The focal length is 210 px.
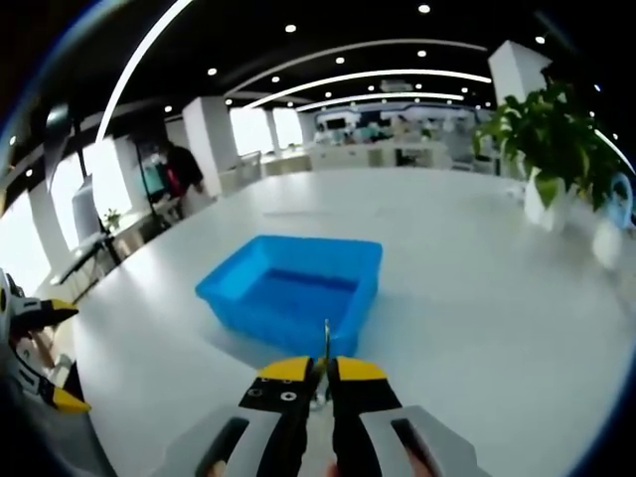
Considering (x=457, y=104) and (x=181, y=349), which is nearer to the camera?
(x=181, y=349)

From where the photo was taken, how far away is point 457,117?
10.706ft

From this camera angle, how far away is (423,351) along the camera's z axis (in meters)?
0.151

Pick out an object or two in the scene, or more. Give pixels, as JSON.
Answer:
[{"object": "potted plant", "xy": [542, 139]}]

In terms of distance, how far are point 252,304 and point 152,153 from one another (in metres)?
1.654

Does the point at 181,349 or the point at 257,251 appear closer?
the point at 181,349

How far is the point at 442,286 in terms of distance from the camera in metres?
0.210

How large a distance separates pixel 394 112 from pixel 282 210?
4875 mm

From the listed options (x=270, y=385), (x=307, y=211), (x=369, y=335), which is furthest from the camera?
(x=307, y=211)

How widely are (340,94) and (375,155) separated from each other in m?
3.059

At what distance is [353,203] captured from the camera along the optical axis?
0.491 metres

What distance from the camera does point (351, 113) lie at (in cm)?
401.7

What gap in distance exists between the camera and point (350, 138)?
3.821m

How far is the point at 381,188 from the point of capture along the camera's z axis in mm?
567

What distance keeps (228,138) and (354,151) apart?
231.4 cm

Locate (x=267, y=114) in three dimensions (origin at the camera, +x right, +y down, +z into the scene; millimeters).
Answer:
(-1220, -3224, 3999)

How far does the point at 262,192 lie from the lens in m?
0.791

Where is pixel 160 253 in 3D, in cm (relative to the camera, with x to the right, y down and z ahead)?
(-43.4, 0.0, 45.2)
